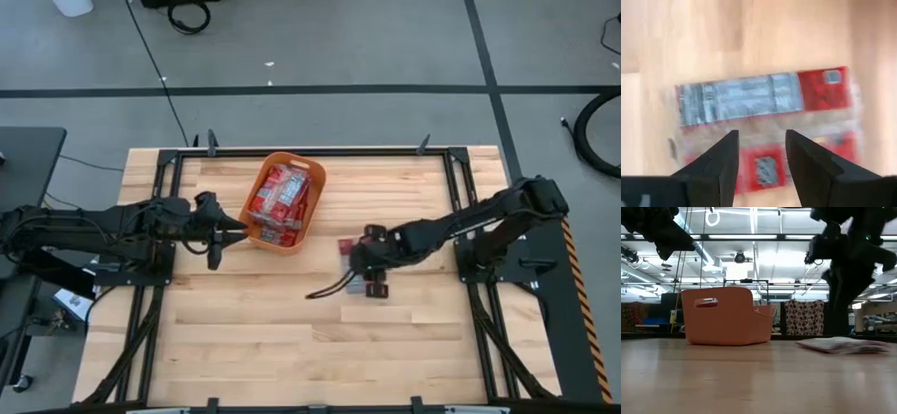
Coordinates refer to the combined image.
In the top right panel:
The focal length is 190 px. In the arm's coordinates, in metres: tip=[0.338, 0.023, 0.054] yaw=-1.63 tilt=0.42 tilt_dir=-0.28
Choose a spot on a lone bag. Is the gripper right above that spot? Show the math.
Lone bag: pixel (762, 109)
Where the gripper would land: (749, 127)
Gap right in the picture ≈ 0.013 m
Gap up in the picture ≈ 0.018 m
Picture right, in the arm's axes = (cos(yaw), sin(yaw)) = (cos(-1.63), sin(-1.63)) = (-0.059, -0.998)
Picture up, in the arm's axes = (-sin(yaw), cos(yaw)) = (0.998, -0.059)
Move = gap right × picture right + gap up × picture up = 0.013 × (-0.059, -0.998) + 0.018 × (0.998, -0.059) = (0.017, -0.014) m
Target = tip + move = (0.338, 0.023) + (0.017, -0.014) = (0.355, 0.009) m
Length of the move = √(0.017² + (-0.014)²) = 0.022 m
Lined up (within 0.02 m)? 0.022 ≥ 0.02, so no
